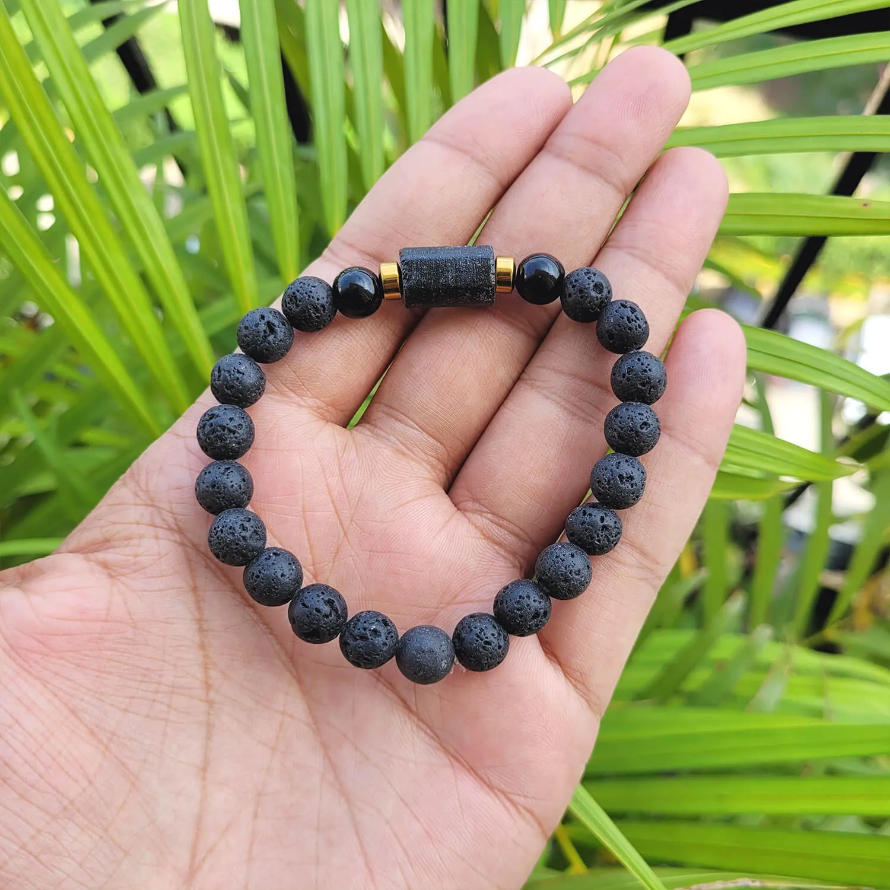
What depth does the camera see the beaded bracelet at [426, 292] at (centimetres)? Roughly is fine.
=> It's about 18 cm away.
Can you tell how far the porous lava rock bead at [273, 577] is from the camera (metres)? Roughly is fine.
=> It's 0.16 m away.
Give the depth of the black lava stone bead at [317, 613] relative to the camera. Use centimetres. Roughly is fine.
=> About 16 cm.
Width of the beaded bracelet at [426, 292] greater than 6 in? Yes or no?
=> No
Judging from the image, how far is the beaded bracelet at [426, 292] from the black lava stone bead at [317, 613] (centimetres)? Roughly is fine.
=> Best guess: 5 cm.
